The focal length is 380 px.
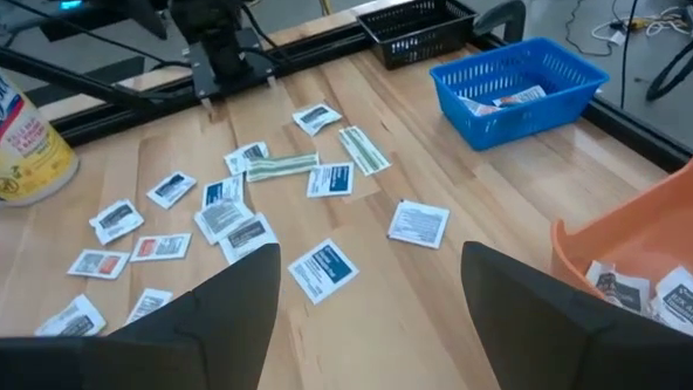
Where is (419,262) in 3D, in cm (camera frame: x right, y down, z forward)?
(6.5, 6.0, 33.9)

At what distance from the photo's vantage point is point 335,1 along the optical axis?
3.078 meters

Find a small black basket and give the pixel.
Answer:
(413, 24)

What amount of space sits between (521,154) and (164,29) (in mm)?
360

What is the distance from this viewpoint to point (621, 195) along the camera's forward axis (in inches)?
14.03

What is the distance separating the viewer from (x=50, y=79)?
49.5 centimetres

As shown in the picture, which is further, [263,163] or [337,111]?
[337,111]

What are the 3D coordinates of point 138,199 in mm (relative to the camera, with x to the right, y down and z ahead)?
(-254, 6, 455)

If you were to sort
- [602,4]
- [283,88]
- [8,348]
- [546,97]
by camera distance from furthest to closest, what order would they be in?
[602,4]
[283,88]
[546,97]
[8,348]

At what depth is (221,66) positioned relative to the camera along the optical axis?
572mm

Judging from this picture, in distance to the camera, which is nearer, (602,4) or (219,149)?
(219,149)

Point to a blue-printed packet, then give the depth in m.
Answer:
(323,271), 0.348 m

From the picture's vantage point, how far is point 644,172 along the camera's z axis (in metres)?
0.370

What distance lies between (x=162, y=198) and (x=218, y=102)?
203 millimetres

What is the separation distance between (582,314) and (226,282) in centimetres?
6.6

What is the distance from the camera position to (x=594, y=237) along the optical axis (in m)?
0.292

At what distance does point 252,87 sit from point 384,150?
0.887 ft

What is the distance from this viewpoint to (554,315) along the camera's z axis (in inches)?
2.69

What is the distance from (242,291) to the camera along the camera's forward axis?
0.240ft
